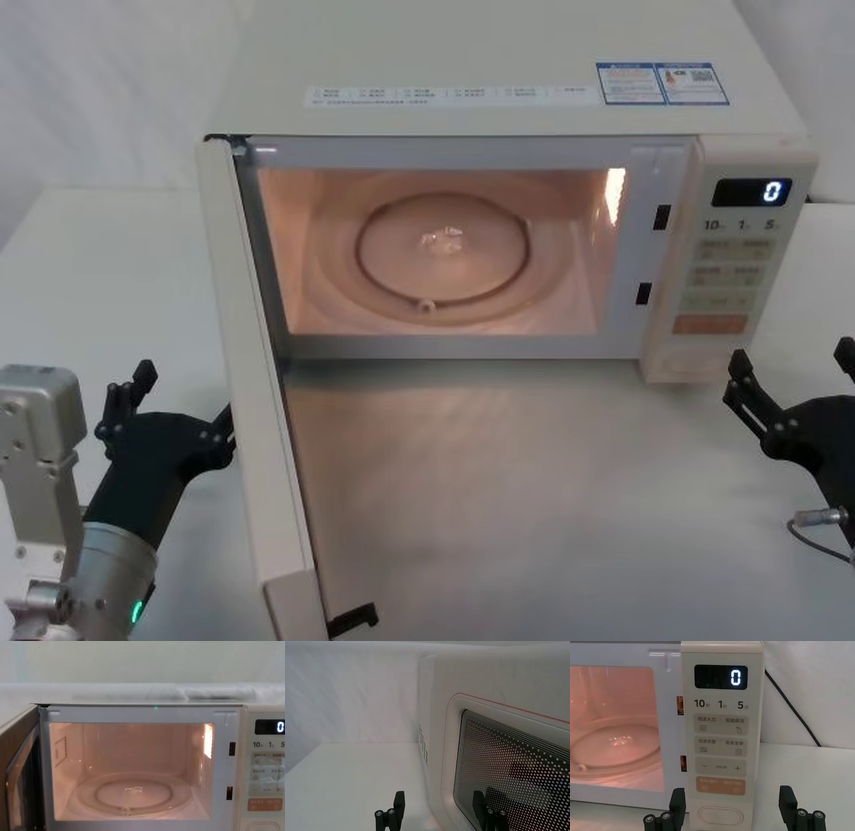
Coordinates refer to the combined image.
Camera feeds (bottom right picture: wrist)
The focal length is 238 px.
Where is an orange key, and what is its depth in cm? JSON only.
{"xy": [722, 784], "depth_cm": 27.4}
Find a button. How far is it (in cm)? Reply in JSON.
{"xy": [722, 817], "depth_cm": 29.2}
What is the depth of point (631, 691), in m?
0.559
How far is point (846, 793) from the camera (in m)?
0.400
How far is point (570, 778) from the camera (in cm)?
35.2
